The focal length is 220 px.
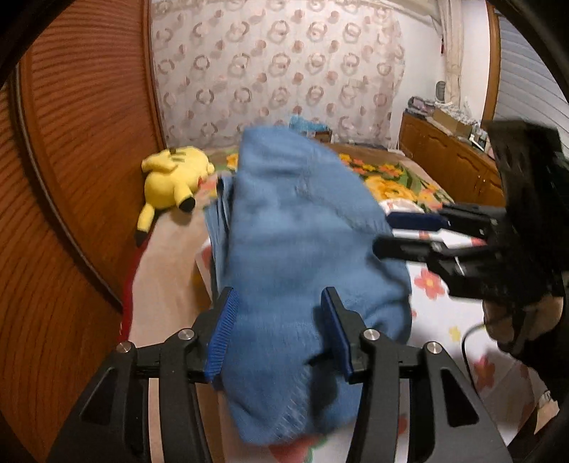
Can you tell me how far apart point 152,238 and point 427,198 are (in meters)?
1.11

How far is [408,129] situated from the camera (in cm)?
152.1

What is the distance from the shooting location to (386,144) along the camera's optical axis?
5.505 ft

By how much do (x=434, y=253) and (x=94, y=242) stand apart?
59.9cm

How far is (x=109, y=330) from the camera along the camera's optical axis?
0.40m

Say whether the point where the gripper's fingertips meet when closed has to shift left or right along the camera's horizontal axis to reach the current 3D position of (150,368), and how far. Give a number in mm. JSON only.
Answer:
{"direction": "left", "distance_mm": 46}

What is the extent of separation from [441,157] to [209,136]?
1.79 meters

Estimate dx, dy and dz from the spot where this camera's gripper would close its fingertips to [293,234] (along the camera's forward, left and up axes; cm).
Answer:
(0.9, -1.0, 3.7)

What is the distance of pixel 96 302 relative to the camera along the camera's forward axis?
1.212 ft

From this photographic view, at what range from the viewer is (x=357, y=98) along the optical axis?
142.3 cm

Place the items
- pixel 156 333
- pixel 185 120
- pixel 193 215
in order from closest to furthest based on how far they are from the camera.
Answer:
pixel 156 333 → pixel 193 215 → pixel 185 120

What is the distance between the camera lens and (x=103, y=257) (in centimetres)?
41.1

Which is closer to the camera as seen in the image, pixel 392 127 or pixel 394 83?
pixel 394 83

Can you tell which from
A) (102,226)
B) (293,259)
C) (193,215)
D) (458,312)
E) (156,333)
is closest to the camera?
(293,259)

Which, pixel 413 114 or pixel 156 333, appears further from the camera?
pixel 413 114

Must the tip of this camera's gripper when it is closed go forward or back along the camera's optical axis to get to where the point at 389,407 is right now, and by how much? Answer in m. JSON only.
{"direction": "back", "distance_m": 0.090}

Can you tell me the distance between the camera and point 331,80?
4.386 ft

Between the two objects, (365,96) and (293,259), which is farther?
(365,96)

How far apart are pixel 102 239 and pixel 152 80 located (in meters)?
0.65

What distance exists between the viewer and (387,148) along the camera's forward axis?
66.39 inches

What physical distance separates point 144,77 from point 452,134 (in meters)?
1.84

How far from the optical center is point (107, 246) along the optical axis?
43.5cm

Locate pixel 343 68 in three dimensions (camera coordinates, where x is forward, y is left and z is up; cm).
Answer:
(125.7, -49.2, 130.8)

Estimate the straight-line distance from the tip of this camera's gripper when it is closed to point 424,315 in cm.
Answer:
18.6

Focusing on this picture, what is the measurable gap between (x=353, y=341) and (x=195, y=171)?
743 millimetres

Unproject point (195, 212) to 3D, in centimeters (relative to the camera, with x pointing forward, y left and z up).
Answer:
(61.3, 24.7, 7.7)

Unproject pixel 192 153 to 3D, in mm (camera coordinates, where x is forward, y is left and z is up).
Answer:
(773, 340, 333)
